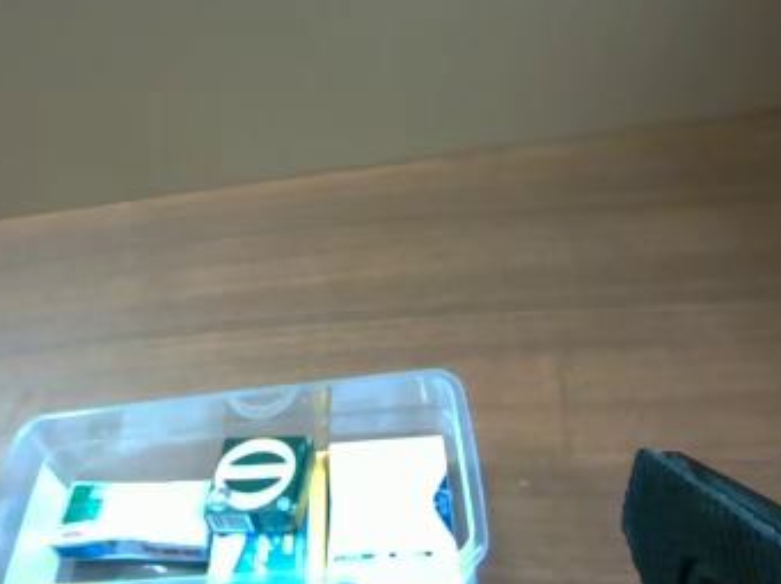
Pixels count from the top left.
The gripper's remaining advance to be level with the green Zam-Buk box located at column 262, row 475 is 30 centimetres.
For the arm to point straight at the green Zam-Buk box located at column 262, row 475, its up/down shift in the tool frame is 30 centimetres down.
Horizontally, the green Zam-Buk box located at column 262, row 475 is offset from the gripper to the left.
